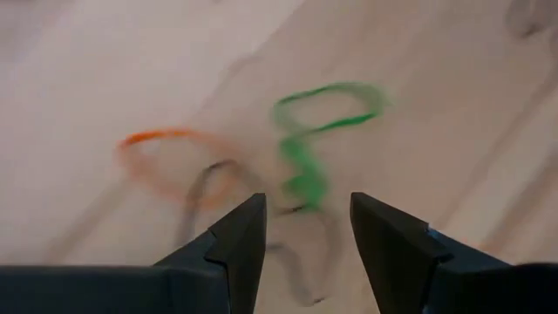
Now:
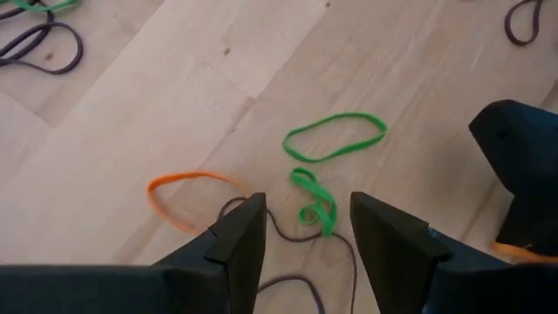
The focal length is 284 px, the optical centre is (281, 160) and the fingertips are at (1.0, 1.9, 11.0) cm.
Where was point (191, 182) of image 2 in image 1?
[171, 141]
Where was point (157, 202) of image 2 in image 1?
[132, 160]
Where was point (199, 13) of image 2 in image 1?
out of view
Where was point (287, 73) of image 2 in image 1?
[286, 32]
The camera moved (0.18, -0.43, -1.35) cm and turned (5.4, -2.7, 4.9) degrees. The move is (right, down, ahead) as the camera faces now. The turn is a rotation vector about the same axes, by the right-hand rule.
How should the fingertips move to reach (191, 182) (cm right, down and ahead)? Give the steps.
Same point in image 1: (171, 141)
Lens distortion: small
With the camera's turn undone = (171, 141) rotated by (-5.4, 2.7, -4.9) degrees = (186, 177)
Parallax in x = 186 - 191 = -5 px, too small to triangulate
Depth by eye ~ 19.5 cm
Right of the camera = (x - centre x) * depth / focal length = (191 - 281) * 19.5 / 284 = -6.2 cm
Down from the camera = (y - centre y) * depth / focal length = (182 - 160) * 19.5 / 284 = 1.5 cm
From the fingertips = (right, down, depth) - fingertips = (-6.2, 1.5, 19.5) - (1.0, 1.9, 11.0) = (-7.2, -0.4, 8.5) cm
Between the fingers? no
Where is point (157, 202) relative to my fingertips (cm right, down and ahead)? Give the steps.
Same point in image 1: (132, 160)
Lens distortion: small
With the camera's turn undone = (132, 160) rotated by (-5.4, 2.7, -4.9) degrees = (149, 198)
Parallax in x = 149 - 157 = -8 px, too small to triangulate
Depth by eye ~ 19.2 cm
Right of the camera = (x - centre x) * depth / focal length = (157 - 281) * 19.2 / 284 = -8.4 cm
Down from the camera = (y - centre y) * depth / focal length = (202 - 160) * 19.2 / 284 = 2.8 cm
From the fingertips = (right, down, depth) - fingertips = (-8.4, 2.8, 19.2) - (1.0, 1.9, 11.0) = (-9.4, 0.9, 8.2) cm
Between the fingers? no
